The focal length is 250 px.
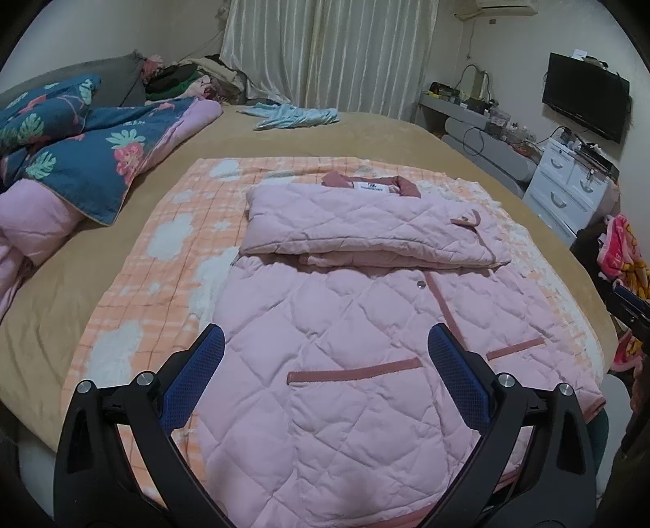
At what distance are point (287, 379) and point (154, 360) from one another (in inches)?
6.66

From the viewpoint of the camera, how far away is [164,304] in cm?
29.9

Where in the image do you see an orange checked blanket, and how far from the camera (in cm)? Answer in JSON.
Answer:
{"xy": [162, 252], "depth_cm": 38.7}

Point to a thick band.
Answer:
(365, 219)

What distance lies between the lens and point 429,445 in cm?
18.0

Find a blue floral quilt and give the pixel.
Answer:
(102, 154)

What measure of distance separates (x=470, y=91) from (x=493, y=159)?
1567mm

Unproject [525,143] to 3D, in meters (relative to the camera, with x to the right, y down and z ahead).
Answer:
(1.501, -0.864, 1.268)

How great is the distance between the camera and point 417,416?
0.653 feet

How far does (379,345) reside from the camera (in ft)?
0.861

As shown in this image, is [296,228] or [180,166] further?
[180,166]

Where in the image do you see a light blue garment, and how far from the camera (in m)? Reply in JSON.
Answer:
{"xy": [292, 116], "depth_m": 1.071}

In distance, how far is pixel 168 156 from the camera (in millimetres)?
735

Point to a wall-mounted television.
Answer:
(584, 102)

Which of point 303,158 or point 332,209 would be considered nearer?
point 332,209

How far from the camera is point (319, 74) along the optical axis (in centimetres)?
216.0

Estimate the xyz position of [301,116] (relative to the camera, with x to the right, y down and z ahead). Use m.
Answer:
(-0.110, -0.671, 1.047)

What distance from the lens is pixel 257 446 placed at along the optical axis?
166 millimetres

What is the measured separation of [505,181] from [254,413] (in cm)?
197.3

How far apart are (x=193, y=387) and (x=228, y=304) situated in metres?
0.214

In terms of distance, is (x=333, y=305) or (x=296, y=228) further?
(x=296, y=228)

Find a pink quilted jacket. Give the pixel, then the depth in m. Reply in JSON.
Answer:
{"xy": [345, 365], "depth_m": 0.239}

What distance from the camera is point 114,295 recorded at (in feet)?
0.971
